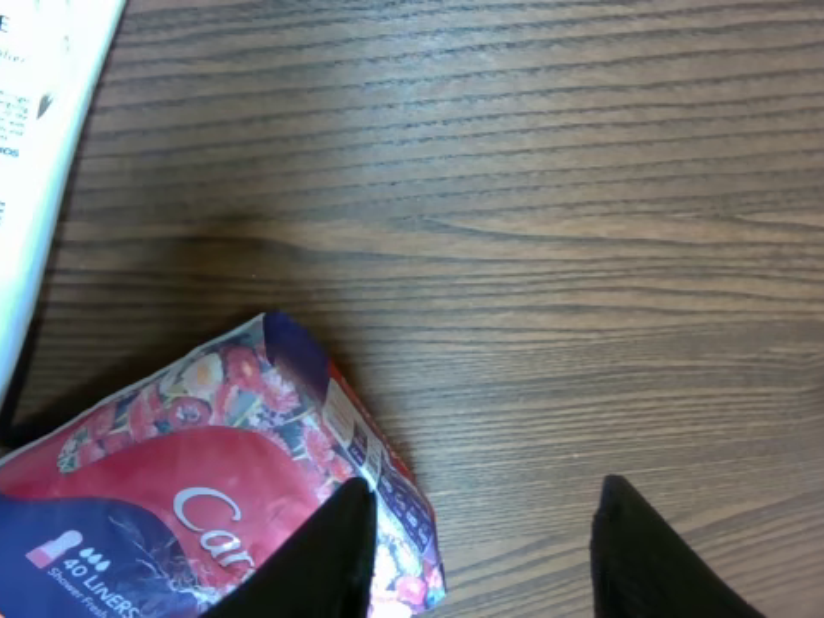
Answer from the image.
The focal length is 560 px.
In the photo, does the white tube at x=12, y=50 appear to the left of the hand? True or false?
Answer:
True
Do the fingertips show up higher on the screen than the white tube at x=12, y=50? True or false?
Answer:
False.
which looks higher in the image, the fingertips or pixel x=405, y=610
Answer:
The fingertips are higher in the image.
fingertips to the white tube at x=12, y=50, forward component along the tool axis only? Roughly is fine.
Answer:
That'd be 4in.
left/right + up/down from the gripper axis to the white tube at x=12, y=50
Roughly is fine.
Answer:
Shift 5in to the left and 3in up.
